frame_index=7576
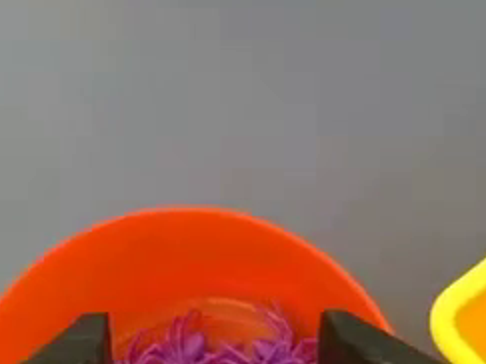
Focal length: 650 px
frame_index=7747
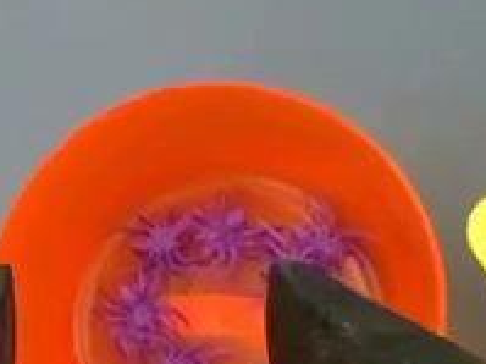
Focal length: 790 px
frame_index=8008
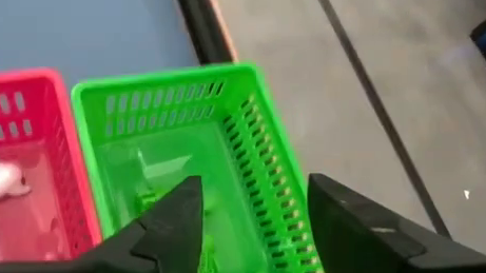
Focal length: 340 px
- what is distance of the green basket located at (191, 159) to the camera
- 9.1 in
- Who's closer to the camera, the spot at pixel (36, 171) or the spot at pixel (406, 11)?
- The spot at pixel (36, 171)
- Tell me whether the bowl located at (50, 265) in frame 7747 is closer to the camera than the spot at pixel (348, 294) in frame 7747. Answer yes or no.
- No
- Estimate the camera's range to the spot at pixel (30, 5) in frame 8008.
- 9.0 in
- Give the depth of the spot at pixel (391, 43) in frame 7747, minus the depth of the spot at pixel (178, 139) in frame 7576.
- 1.5 in
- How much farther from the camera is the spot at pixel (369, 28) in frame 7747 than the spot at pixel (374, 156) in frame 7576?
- 2.3 in
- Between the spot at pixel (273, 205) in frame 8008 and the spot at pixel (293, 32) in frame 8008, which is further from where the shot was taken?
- The spot at pixel (293, 32) in frame 8008
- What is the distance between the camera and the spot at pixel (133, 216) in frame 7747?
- 10.0 in
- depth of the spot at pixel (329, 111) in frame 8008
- 53.2 in
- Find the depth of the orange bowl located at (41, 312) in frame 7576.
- 6.9 in
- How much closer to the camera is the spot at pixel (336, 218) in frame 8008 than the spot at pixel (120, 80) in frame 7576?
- 6.5 in
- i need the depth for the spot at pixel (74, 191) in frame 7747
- 9.3 in
